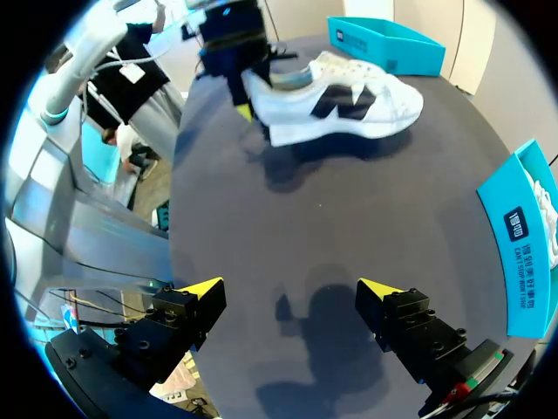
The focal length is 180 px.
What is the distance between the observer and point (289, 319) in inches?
9.43

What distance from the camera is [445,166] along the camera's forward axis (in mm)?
260

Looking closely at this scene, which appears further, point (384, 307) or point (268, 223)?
point (268, 223)

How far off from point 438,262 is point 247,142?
1.418 feet

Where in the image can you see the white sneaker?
[349, 104]

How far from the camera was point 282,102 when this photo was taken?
21.2 cm

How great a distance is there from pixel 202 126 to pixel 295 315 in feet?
1.69

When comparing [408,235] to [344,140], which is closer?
[408,235]

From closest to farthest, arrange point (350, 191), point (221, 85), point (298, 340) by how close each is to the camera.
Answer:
point (298, 340), point (350, 191), point (221, 85)

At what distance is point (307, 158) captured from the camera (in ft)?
1.06

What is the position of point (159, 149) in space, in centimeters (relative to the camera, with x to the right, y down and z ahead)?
(-76.0, -37.7, 81.5)

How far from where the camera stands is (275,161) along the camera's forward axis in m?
0.34

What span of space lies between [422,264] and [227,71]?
0.34m

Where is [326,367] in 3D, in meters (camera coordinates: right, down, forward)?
(0.053, 0.229, 0.201)

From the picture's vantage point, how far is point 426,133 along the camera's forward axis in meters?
0.29

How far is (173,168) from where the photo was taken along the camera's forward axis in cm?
40.4

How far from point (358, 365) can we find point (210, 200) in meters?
0.39

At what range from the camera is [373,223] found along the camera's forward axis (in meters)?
0.26

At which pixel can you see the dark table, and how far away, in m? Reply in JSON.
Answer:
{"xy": [349, 218], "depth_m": 0.271}
